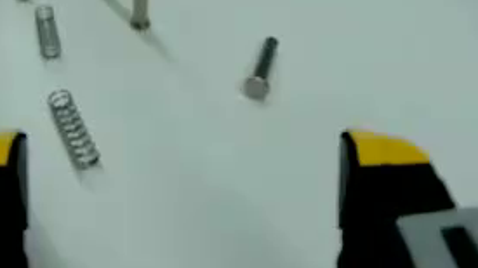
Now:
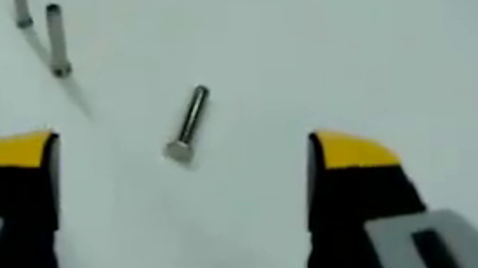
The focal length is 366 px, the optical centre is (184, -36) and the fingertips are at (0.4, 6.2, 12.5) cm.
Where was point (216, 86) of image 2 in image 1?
[282, 40]
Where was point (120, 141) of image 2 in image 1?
[198, 81]
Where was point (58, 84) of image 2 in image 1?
[137, 36]
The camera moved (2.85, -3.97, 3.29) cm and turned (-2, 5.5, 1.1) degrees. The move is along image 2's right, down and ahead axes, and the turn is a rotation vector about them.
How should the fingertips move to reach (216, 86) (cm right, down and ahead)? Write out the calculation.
In image 1: (282, 40)
Lens distortion: small
Without the rotation = (282, 40) rotated by (2, -5.5, -1.1) degrees = (246, 24)
Disparity in y = 24 - 86 = -62 px
Pixels from centre = 24 - (-36) = 60 px
Depth = (focal length × move down - pixels from centre × move ahead) / disparity = (366 × (-3.97) - 60 × 3.29) / (-62) = (-1453.02 - 197.4) / (-62) = -1650.42 / (-62) = 26.6 cm
Right of the camera ≈ 2.4 cm
Down from the camera ≈ 9.2 cm
From the fingertips = (right, down, depth) - fingertips = (2.4, 9.2, 26.6) - (0.4, 6.2, 12.5) = (2.0, 3.0, 14.1) cm
Would the fingertips close on that exact spot? no
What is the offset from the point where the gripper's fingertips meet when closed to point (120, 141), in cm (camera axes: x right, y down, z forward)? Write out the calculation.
In image 1: (198, 81)
Lens distortion: too large to triangulate
Estimated depth ≈ 20.8 cm
Right of the camera ≈ -4.0 cm
Down from the camera ≈ 11.1 cm
From the fingertips = (right, down, depth) - fingertips = (-4.0, 11.1, 20.8) - (0.4, 6.2, 12.5) = (-4.4, 4.9, 8.3) cm
Would the fingertips close on that exact spot? no
